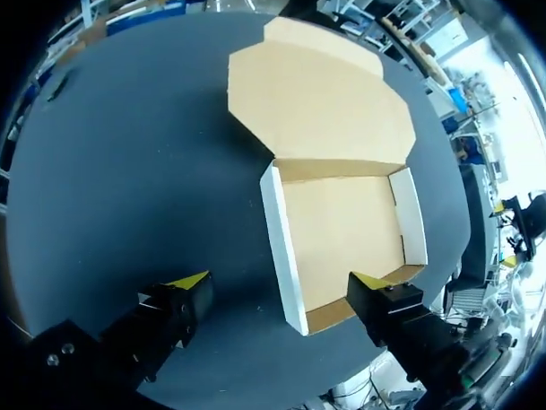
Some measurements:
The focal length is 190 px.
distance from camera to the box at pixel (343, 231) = 20.1 centimeters
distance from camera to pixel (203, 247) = 15.5 centimeters
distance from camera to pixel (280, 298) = 16.6 centimeters
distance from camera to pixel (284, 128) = 15.0 centimeters
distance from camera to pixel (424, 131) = 33.9 centimeters
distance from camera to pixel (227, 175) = 17.4 centimeters
